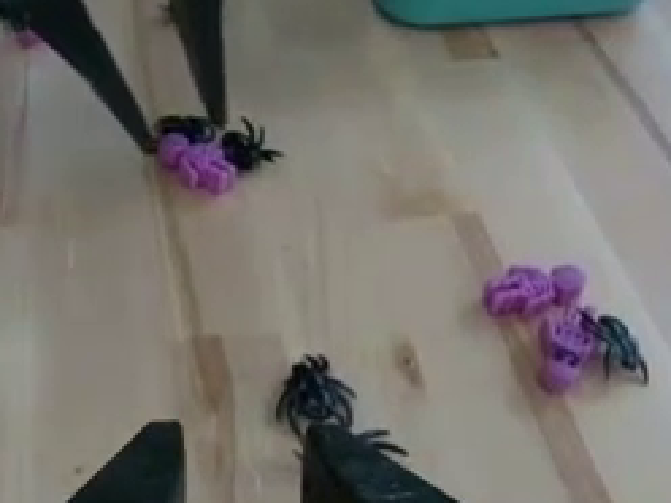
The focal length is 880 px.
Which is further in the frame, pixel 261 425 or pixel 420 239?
pixel 420 239

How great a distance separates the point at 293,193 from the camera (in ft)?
1.177

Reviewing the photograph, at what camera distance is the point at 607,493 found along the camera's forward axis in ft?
0.926

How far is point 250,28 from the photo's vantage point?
1.428ft

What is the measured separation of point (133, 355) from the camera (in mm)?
296

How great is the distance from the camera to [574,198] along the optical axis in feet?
1.225

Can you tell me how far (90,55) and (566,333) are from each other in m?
0.195

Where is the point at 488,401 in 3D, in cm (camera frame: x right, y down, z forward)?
(4.9, 5.0, 30.0)

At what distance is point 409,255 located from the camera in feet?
1.124

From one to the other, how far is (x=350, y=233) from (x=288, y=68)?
0.349 feet

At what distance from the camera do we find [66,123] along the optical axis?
376mm

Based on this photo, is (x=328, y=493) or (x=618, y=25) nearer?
(x=328, y=493)

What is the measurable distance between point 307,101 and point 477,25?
0.338 feet

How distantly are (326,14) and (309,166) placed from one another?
11.3 cm

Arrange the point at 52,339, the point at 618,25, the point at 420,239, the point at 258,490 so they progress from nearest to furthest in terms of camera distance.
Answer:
the point at 258,490 < the point at 52,339 < the point at 420,239 < the point at 618,25

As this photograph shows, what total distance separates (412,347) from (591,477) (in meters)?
0.069

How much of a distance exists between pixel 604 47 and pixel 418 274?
0.179 metres

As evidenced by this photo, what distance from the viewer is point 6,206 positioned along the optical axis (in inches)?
13.28

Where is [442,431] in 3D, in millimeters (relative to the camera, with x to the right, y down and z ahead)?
(33, 58, 290)

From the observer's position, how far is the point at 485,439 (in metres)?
0.290

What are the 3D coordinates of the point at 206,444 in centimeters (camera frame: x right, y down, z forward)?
(-4.1, 6.2, 27.6)

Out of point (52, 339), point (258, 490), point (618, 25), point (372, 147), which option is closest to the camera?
point (258, 490)

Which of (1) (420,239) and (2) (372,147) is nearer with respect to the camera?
(1) (420,239)
